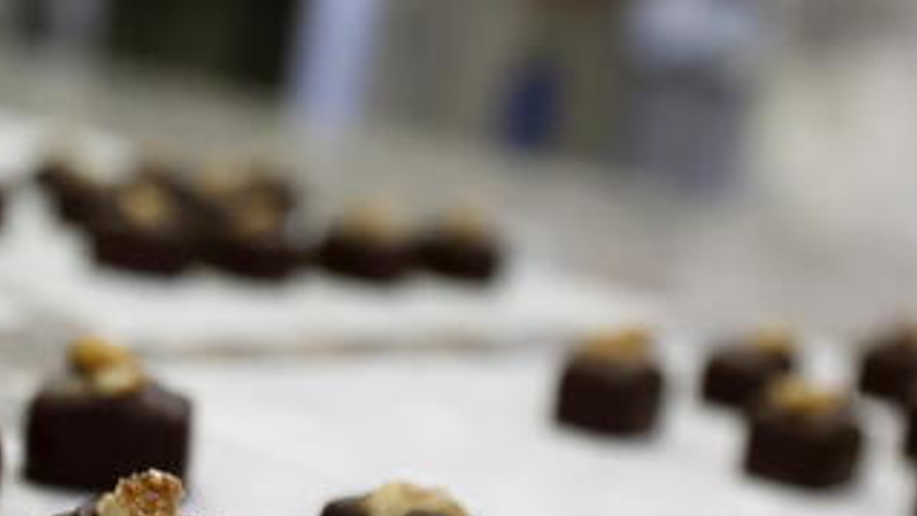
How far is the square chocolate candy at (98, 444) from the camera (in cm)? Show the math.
Opposite edges: (22, 435), (194, 435)
Actual size ~ 2.6 cm
Size in pixels = 194 - 22 = 172 px
Focal length ~ 2520 px
Depth = focal length * actual size / size in pixels = 2520 * 2.6 / 172 = 38.1 cm
